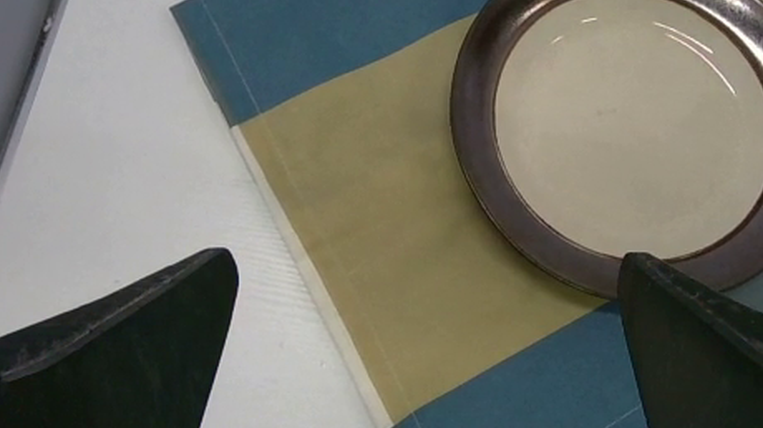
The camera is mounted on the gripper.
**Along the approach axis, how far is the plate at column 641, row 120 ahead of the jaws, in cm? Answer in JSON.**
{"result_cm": 20.1}

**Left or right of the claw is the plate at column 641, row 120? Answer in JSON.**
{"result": "right"}

